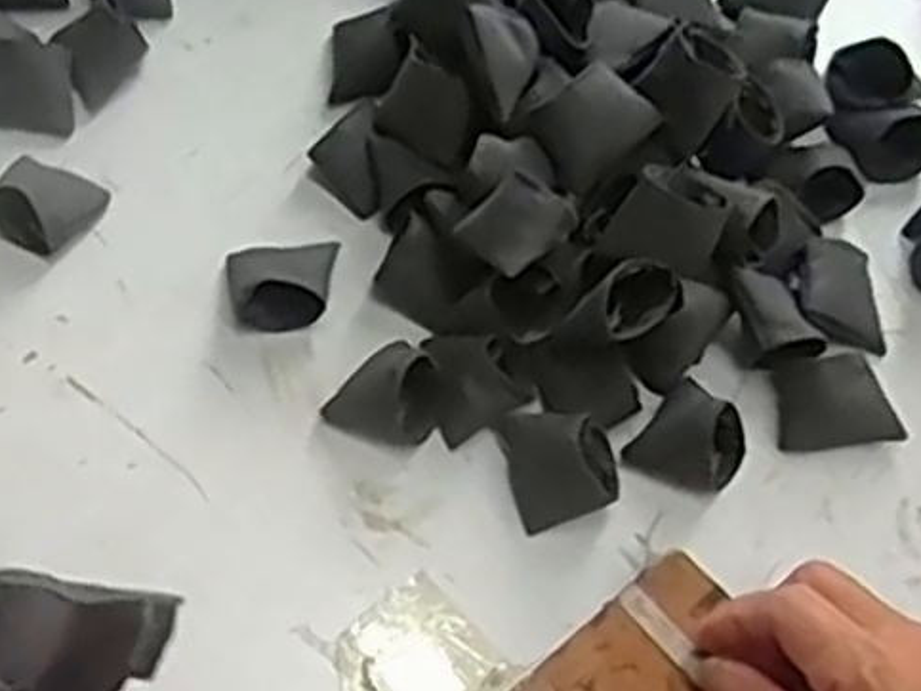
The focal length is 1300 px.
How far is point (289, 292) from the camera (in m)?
0.488
